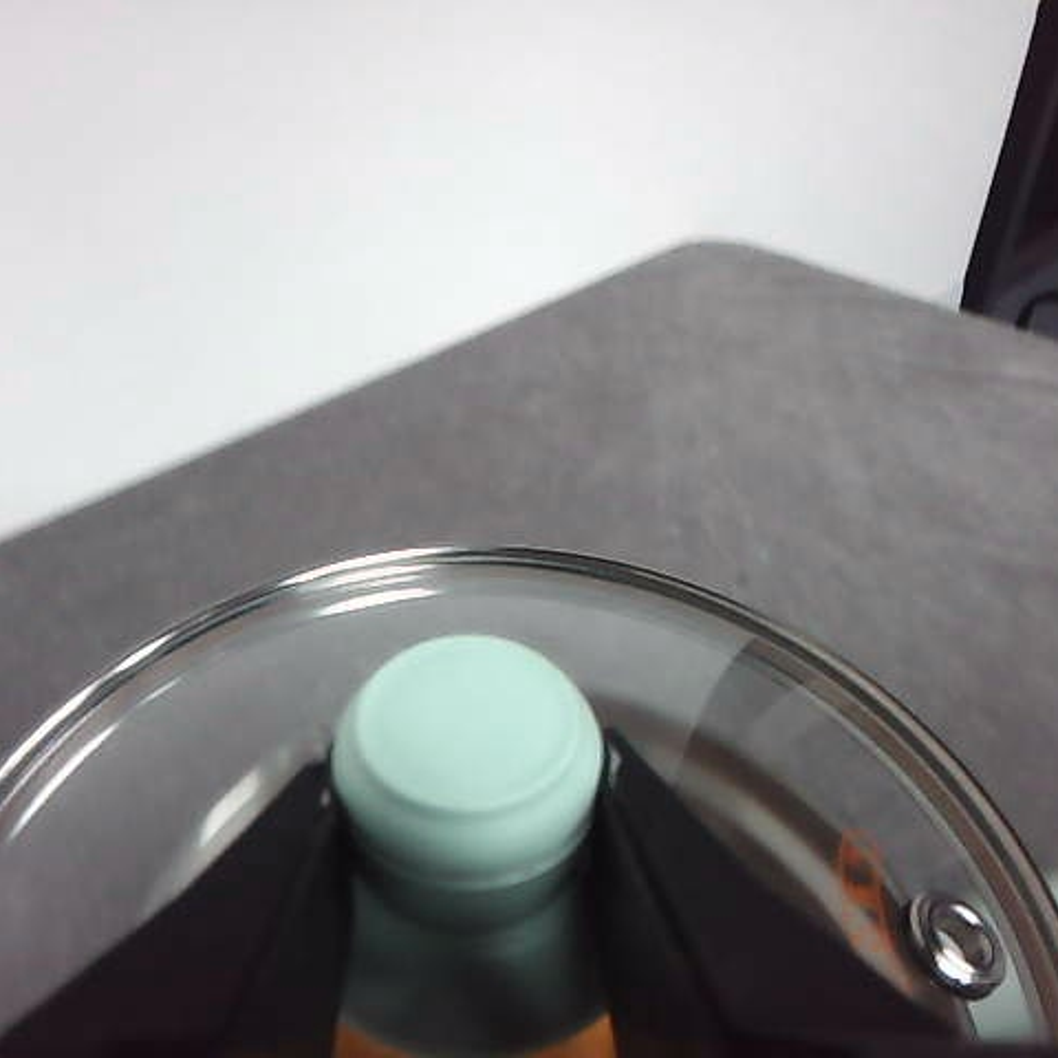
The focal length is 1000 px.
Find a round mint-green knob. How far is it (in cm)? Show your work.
Position in the image: (466, 754)
Endpoints: (333, 763), (600, 763)
Apparent size = 600 - 333 = 267 px
Real size ≈ 2.8 cm
Distance = focal length · real size / apparent size = 1000 · 2.8 / 267 = 10.5 cm
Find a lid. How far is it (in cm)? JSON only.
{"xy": [799, 761], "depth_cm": 16.2}
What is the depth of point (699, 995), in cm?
7.1
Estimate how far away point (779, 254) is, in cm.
81.9
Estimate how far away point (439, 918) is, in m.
0.10
